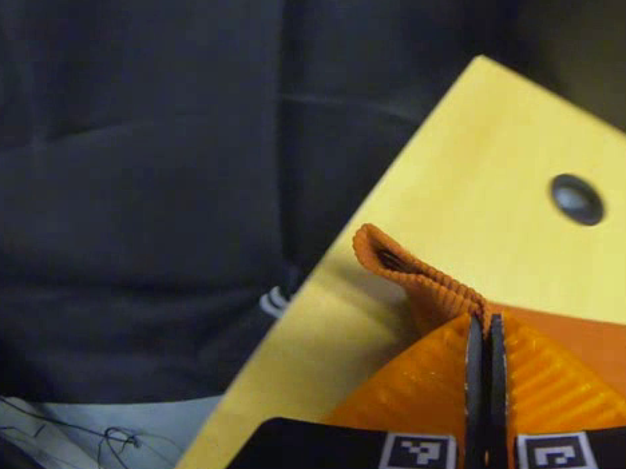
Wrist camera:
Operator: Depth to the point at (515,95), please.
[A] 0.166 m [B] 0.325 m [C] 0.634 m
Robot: B
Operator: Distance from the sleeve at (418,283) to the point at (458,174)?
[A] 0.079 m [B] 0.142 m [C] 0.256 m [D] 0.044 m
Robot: B
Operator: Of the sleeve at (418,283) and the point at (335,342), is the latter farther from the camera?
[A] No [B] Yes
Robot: B
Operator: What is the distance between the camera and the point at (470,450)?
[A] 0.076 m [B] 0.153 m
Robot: A
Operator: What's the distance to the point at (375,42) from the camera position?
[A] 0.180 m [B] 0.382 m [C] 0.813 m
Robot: B
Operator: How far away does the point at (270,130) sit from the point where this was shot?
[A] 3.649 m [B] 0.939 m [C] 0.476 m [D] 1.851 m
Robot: C
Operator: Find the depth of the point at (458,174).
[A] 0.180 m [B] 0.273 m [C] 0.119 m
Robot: B
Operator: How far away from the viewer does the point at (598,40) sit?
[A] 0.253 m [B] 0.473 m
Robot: A
